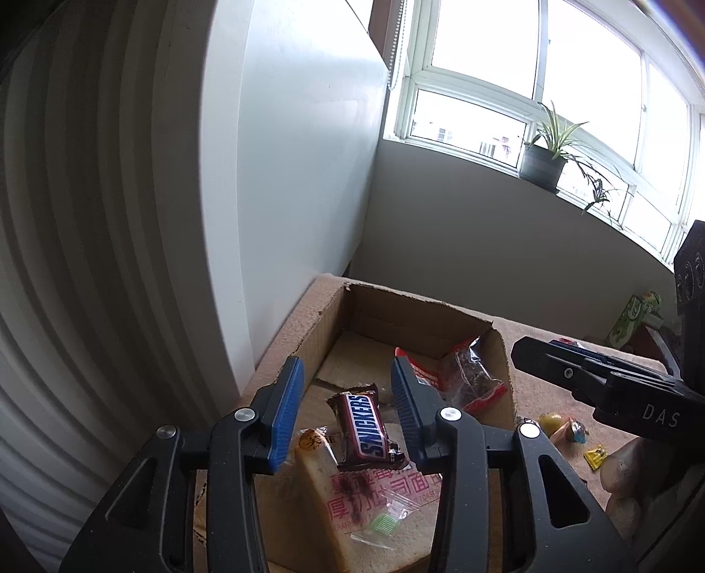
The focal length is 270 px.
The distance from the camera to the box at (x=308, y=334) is 20.3 centimeters.
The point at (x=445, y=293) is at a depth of 82.2 centimeters.
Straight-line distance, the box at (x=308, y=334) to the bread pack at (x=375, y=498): 12.6 centimeters.
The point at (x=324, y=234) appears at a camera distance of 39.9 centimeters.
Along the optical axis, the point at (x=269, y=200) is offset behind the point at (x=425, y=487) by 7.6 centimeters.
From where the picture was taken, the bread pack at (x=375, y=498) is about 11.9 centimeters away.
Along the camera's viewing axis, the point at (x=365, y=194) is 66.4 centimeters out.
